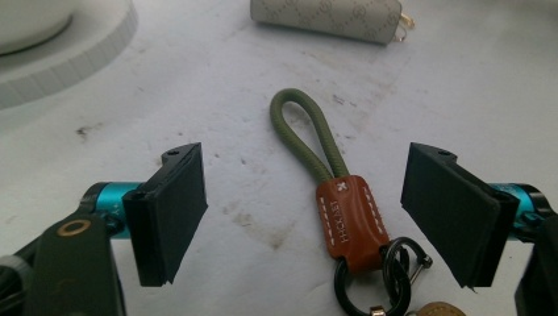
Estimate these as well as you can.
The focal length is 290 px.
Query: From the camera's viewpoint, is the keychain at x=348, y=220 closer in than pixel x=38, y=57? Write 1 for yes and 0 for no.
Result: 1
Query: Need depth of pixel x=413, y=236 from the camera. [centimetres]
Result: approximately 12.8 centimetres
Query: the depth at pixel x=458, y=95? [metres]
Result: approximately 0.190 metres
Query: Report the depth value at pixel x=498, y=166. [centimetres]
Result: approximately 15.6 centimetres
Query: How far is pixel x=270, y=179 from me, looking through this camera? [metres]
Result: approximately 0.142 metres
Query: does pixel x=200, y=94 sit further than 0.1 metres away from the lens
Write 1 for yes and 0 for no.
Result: 1
